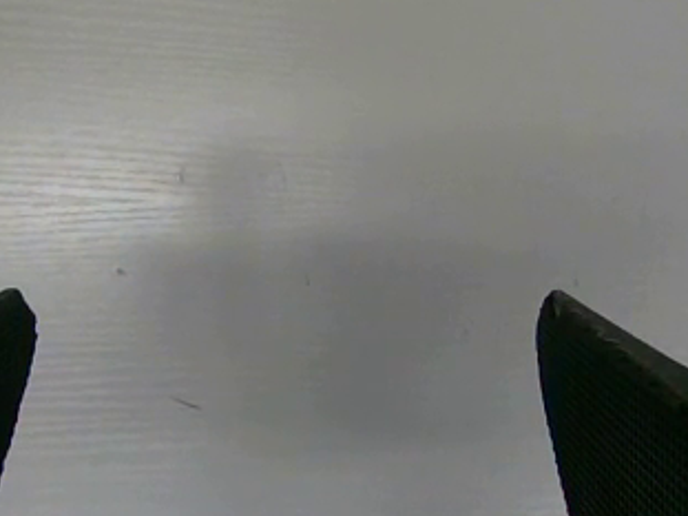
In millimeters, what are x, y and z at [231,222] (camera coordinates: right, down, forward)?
(-45, -14, 343)

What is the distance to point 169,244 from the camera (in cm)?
34.0

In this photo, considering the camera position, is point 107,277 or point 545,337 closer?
point 545,337

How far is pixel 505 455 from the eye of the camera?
14.33 inches

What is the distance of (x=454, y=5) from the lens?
350 millimetres

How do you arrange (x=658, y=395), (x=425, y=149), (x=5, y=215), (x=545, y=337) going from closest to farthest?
(x=658, y=395) < (x=545, y=337) < (x=5, y=215) < (x=425, y=149)

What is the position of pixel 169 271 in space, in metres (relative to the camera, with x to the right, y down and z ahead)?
(-0.069, 0.005, 0.341)

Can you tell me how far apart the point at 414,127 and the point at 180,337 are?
0.412 feet

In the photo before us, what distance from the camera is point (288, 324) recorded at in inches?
13.73

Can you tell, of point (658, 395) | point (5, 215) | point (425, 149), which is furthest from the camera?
point (425, 149)

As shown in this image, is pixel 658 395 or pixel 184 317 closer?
pixel 658 395

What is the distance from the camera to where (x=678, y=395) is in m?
0.10

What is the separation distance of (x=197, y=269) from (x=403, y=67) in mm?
115

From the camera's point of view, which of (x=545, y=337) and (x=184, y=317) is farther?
(x=184, y=317)

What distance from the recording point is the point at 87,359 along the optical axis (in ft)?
1.11

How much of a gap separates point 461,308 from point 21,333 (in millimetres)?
238

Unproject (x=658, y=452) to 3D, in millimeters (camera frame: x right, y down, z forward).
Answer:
(34, 21, 97)

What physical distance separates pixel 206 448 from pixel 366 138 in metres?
0.14

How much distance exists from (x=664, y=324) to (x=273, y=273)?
0.17m

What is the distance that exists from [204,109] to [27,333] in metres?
0.21

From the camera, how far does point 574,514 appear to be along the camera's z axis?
0.13 meters

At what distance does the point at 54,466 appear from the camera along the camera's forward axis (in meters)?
0.34

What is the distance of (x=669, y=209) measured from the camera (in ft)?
1.21
